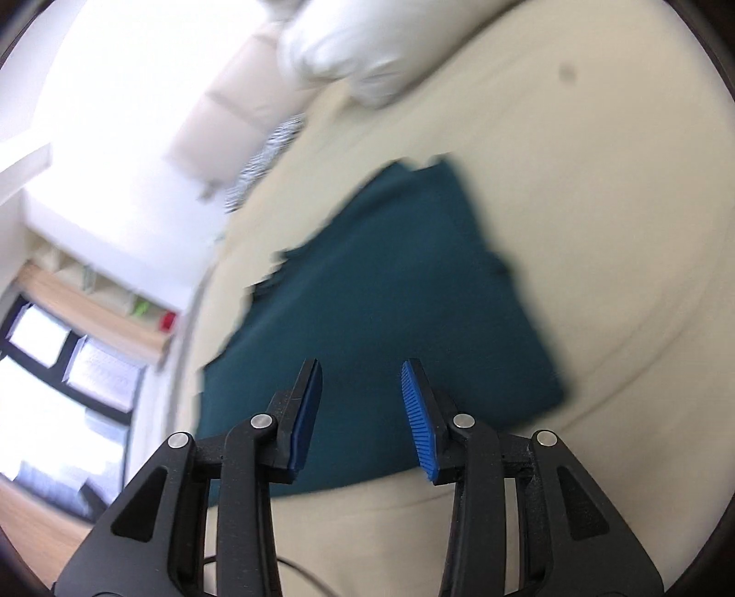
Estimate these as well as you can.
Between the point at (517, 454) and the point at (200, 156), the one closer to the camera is the point at (517, 454).
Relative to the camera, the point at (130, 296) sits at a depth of 2.1 m.
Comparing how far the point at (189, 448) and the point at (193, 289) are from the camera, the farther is the point at (193, 289).
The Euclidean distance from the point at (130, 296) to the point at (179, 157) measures 1.5 m.
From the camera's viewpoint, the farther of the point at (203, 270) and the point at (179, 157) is the point at (203, 270).
